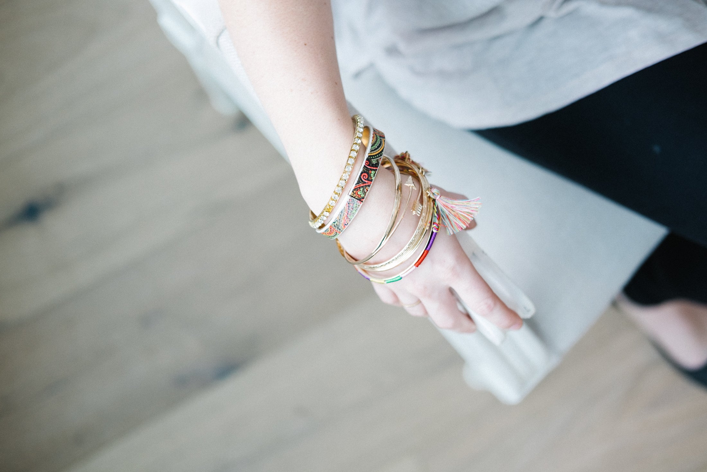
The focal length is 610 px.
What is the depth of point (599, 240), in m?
0.435
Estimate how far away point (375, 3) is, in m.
0.408
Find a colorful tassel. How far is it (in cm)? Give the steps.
Pixel: (454, 211)
Opposite edges: (430, 195), (472, 220)
Apparent size = sqrt((472 - 430)^2 + (220 - 195)^2) = 49 px
Real size: about 2.8 cm
Distance = focal length * real size / apparent size = 610 * 2.8 / 49 = 34.9 cm
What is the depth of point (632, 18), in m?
0.370
